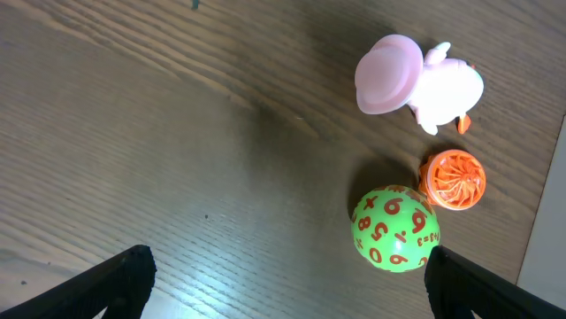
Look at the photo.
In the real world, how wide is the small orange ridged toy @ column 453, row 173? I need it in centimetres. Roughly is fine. 5cm.
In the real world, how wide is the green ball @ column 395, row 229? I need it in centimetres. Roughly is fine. 6cm.
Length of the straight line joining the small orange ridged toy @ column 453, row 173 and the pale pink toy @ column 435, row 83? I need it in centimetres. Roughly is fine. 8cm.
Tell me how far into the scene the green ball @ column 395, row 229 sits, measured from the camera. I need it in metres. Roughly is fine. 0.20m.
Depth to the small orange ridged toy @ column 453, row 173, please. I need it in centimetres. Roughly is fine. 24cm.
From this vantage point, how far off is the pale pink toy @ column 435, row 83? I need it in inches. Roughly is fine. 9in.
